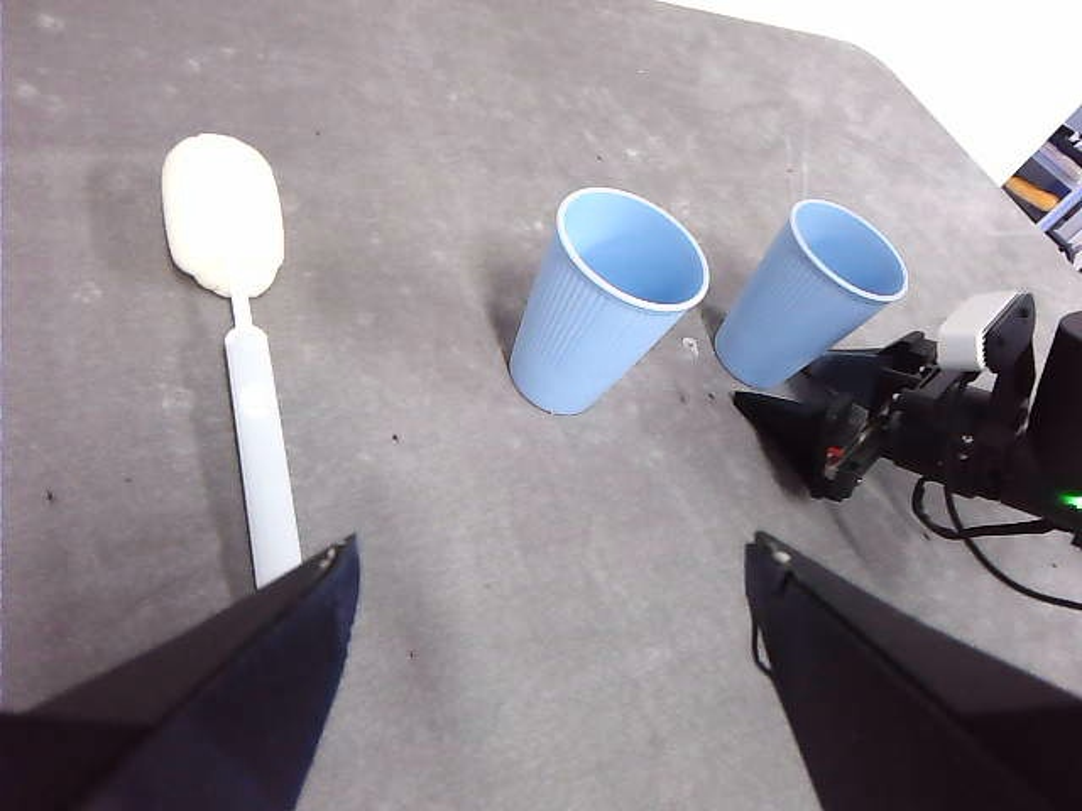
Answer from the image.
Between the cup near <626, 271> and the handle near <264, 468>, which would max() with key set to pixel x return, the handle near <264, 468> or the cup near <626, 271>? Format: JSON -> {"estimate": "the cup"}
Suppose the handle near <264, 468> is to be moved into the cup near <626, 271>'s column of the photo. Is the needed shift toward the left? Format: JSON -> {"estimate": "no"}
